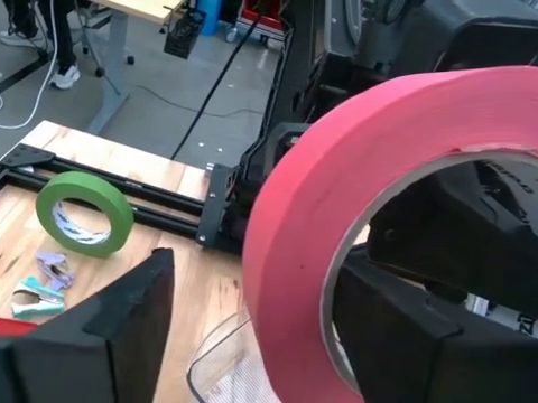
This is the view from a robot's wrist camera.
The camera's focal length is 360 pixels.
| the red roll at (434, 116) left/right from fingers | Right by 4 centimetres |
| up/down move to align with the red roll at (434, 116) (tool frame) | Up by 5 centimetres |
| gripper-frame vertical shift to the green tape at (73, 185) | Down by 7 centimetres |
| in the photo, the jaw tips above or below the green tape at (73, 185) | Below |
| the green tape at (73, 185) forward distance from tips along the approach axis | 31 centimetres |
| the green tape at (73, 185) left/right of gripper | Left |
